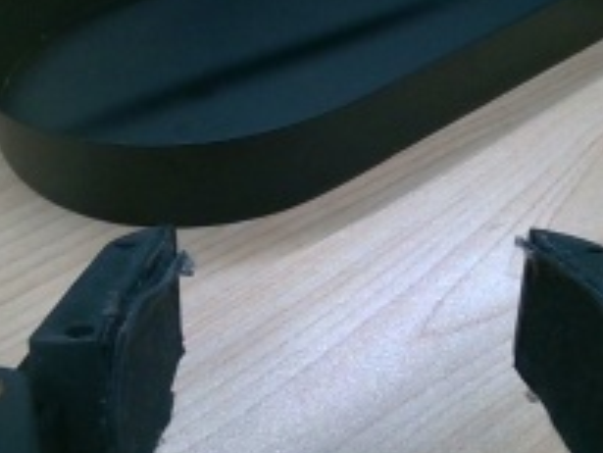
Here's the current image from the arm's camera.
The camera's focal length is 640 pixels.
Could you work out the distance between the surface at (204, 433) and the surface at (213, 45) in meters?
Answer: 0.157 m.
I want to know how far the surface at (577, 166) is from the surface at (269, 145). Give it in meters.
Answer: 0.097 m.
Estimate the extra distance from the camera to the surface at (298, 4) compared with the surface at (269, 145). Give it in meters.
Answer: 0.095 m.
From the camera, how far is the surface at (577, 166) in meters?
Answer: 0.197 m.
What's the depth of the surface at (201, 198) in this frame in meters?
Answer: 0.176 m.
For this image, determine the depth of the surface at (213, 45). Give it in meters.
Answer: 0.246 m.
Answer this for the image: the surface at (204, 433) closer to the camera than the surface at (104, 392)?
Answer: Nope.
